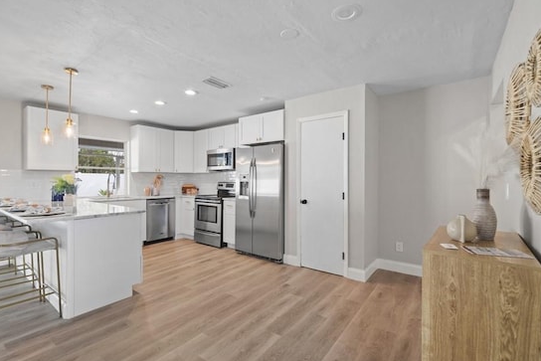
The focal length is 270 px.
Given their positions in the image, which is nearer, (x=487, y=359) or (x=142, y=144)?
(x=487, y=359)

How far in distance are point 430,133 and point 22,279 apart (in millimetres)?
5373

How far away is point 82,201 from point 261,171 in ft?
8.81

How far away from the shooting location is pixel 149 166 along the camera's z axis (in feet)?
17.7

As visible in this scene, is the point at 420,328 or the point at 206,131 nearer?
the point at 420,328

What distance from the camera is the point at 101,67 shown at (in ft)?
9.23

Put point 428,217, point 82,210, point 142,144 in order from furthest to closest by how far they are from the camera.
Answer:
point 142,144, point 428,217, point 82,210

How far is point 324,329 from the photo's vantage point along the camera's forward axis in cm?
224

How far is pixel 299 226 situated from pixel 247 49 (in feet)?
7.88

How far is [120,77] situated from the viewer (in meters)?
3.09

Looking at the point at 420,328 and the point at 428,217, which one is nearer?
the point at 420,328

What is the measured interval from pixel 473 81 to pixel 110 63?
13.2ft

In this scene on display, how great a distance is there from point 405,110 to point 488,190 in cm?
219

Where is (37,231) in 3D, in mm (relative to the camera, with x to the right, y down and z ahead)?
(-2591, 565, 2904)

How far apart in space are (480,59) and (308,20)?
1880 mm

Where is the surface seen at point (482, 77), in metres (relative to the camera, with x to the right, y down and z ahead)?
(2.41, -1.17, 3.13)

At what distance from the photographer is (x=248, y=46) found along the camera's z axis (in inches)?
95.2

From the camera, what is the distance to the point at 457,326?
4.00 ft

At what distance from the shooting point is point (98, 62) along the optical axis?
106 inches

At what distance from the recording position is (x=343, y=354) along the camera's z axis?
75.7 inches

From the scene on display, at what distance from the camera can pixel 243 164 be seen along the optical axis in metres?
4.49

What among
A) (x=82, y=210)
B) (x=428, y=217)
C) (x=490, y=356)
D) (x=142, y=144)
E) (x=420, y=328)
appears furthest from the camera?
(x=142, y=144)

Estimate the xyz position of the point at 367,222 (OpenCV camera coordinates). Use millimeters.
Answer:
(1216, 529, 3395)
